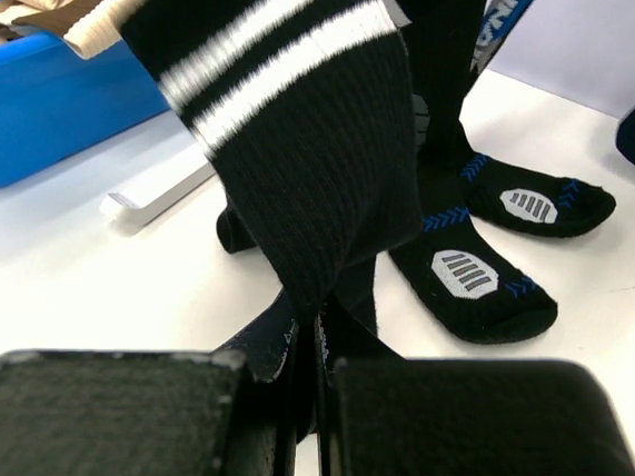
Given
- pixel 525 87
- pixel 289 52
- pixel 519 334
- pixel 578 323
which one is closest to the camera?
pixel 289 52

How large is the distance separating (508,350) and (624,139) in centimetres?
25.5

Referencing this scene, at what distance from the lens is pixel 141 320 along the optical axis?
1.024 ft

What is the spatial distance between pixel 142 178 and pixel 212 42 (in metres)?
0.361

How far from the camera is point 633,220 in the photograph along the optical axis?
1.284 feet

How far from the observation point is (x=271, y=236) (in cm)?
8.9

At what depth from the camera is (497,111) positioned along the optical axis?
0.509m

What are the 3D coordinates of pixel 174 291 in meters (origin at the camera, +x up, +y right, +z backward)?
(-0.041, -0.109, -0.330)

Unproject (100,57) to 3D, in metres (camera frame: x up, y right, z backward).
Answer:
(0.162, -0.194, -0.384)

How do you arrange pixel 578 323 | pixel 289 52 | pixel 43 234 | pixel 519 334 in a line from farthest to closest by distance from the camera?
pixel 43 234, pixel 578 323, pixel 519 334, pixel 289 52

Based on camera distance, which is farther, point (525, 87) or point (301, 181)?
point (525, 87)

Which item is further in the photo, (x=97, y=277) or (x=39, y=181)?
(x=39, y=181)

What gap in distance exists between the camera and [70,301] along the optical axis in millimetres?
322

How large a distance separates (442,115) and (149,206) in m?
0.255

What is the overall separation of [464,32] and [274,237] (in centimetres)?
27.8

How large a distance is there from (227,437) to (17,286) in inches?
14.56

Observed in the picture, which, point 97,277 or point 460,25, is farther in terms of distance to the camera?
point 97,277

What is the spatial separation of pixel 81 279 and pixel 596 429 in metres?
0.366

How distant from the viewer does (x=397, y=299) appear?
33.0cm

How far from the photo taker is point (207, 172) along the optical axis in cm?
40.7

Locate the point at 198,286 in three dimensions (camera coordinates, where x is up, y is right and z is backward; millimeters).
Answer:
(-37, -91, -333)

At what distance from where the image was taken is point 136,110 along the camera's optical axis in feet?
1.495

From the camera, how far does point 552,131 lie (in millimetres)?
484
